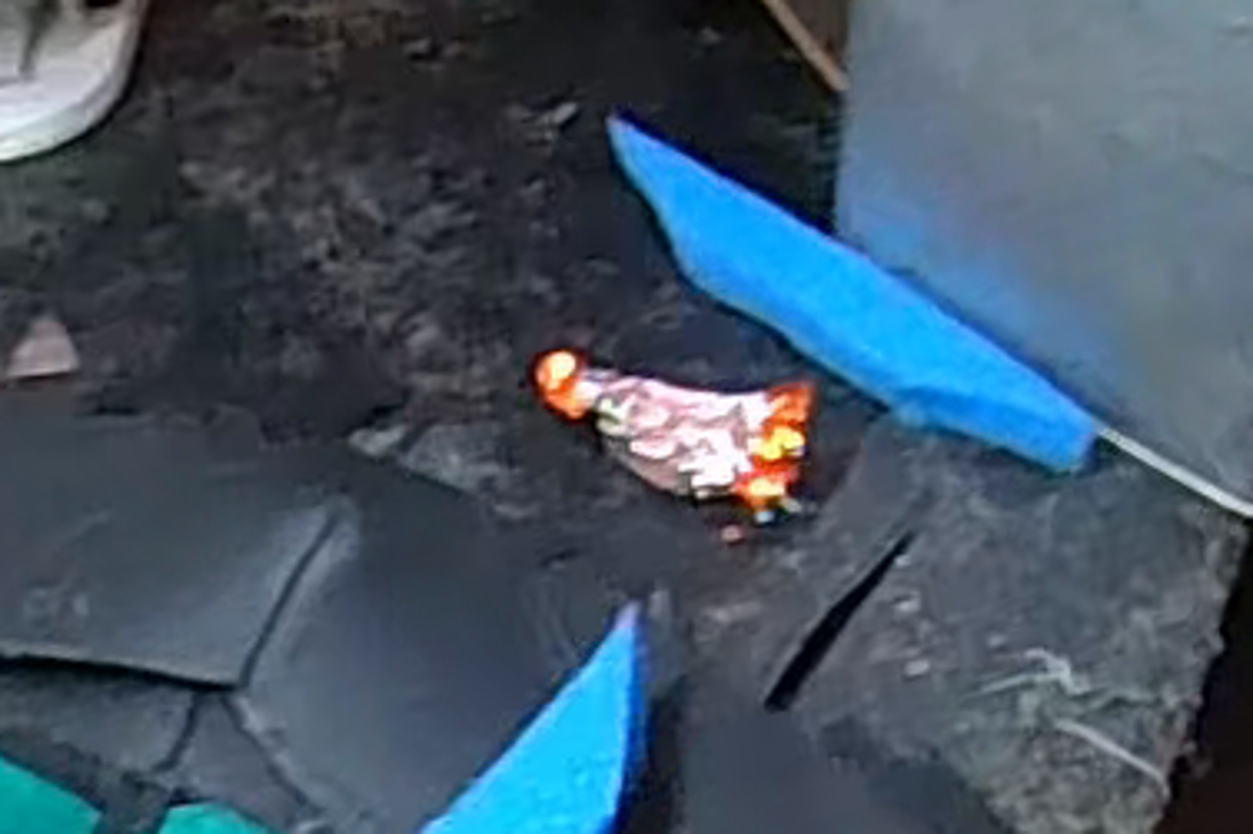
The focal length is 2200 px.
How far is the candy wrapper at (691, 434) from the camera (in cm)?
56.0
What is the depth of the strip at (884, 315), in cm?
60.2
